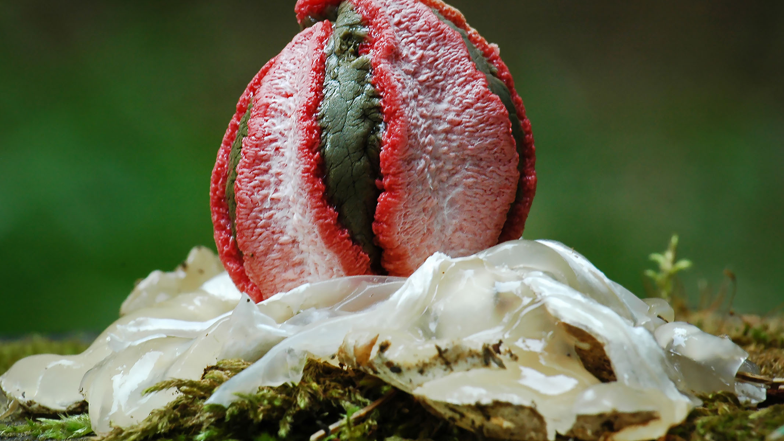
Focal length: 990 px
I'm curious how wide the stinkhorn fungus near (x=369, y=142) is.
3.5 cm
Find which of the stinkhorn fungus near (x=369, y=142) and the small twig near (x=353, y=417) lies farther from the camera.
the stinkhorn fungus
